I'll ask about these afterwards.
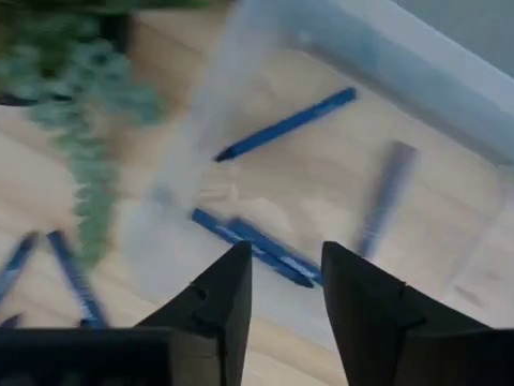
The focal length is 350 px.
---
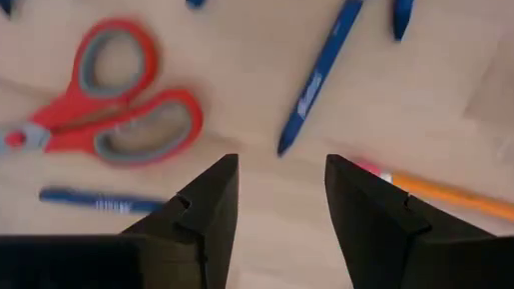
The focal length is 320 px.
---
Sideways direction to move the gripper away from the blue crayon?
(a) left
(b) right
a

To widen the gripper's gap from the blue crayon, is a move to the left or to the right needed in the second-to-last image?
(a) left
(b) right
b

